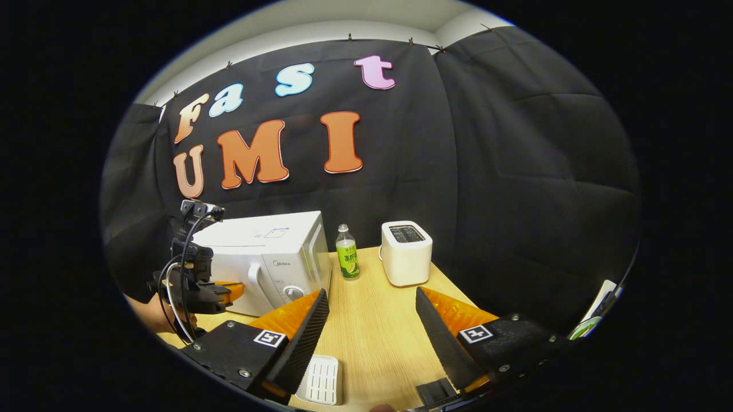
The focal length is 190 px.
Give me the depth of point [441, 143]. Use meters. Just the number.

0.751

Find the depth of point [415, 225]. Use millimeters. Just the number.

572

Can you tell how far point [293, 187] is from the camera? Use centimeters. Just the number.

70.9

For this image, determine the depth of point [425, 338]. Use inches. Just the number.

11.1

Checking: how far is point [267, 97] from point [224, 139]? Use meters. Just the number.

0.295

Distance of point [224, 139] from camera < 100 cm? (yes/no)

Yes.

